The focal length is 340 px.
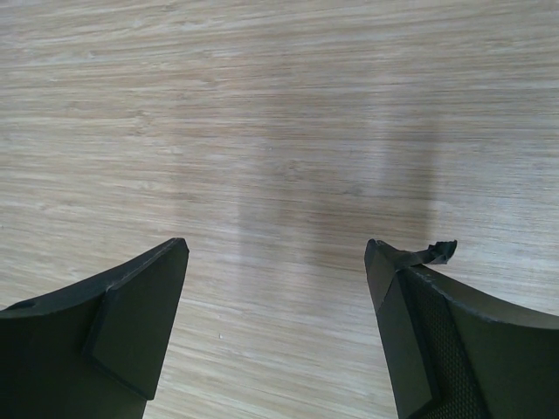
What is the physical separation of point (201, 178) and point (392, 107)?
0.375ft

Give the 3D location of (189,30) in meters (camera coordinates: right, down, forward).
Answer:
(-0.054, -0.105, 0.199)

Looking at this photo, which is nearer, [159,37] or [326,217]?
[326,217]

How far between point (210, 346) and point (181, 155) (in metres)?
0.122

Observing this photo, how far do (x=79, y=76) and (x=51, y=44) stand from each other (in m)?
0.034

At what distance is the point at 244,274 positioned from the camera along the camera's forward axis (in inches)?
8.00

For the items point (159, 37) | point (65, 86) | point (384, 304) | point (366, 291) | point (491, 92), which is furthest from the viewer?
point (65, 86)

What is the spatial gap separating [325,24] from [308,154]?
0.218 feet

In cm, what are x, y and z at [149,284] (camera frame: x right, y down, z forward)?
(-4.3, 2.4, 11.1)

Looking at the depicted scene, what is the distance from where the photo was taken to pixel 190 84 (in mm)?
202

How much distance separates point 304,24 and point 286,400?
212mm

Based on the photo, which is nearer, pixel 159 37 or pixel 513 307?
pixel 513 307

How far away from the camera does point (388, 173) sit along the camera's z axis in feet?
0.558

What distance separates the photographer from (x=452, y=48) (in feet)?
0.508

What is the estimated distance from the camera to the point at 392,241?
17.3 centimetres

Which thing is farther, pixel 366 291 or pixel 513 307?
pixel 366 291

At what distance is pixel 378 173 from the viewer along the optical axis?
17.2 centimetres

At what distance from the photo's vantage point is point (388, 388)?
7.14 inches

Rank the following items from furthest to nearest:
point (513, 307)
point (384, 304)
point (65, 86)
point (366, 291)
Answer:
point (65, 86) > point (366, 291) > point (384, 304) > point (513, 307)

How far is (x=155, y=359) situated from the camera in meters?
0.116

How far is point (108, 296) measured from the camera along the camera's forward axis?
87mm

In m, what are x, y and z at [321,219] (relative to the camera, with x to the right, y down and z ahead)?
(0.022, 0.006, 0.184)

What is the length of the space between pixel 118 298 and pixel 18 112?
24.3cm
